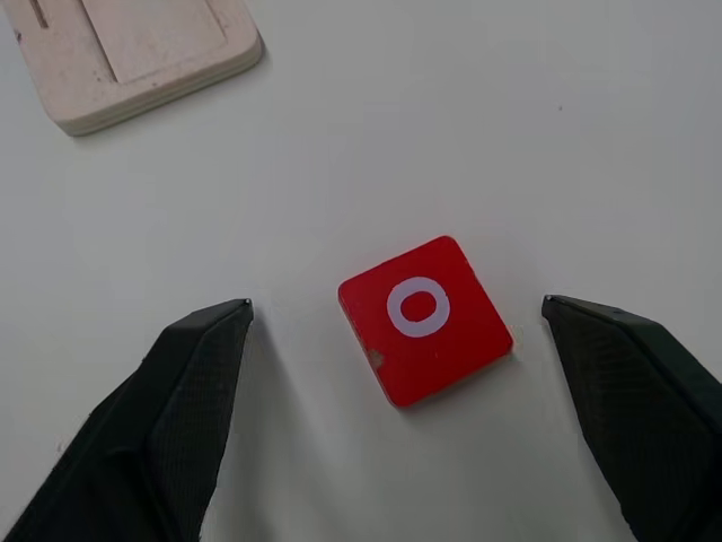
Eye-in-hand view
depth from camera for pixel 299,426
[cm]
roughly 10.2 cm
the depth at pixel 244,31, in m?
roughly 0.128 m
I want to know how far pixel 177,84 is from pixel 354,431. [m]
roughly 0.103 m
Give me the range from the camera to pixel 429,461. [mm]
roughly 100 mm
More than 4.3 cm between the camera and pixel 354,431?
yes
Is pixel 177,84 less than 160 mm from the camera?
yes
